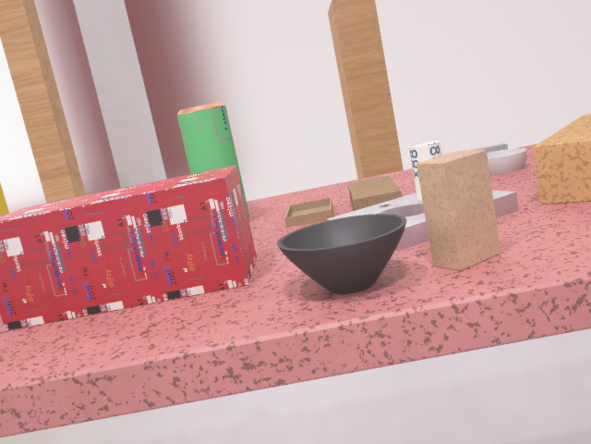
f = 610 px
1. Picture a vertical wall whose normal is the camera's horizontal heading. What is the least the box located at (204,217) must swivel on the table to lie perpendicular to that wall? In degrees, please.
87°
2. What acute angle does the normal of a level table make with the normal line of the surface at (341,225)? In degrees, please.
64°
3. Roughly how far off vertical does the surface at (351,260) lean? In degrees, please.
33°
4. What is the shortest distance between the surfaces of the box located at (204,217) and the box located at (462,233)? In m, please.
0.13 metres
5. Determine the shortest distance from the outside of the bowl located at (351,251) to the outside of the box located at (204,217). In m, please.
0.04 metres
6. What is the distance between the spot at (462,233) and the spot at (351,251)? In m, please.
0.07 metres
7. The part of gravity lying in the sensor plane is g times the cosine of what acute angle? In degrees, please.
11°
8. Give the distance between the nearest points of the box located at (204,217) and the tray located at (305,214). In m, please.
0.11 metres
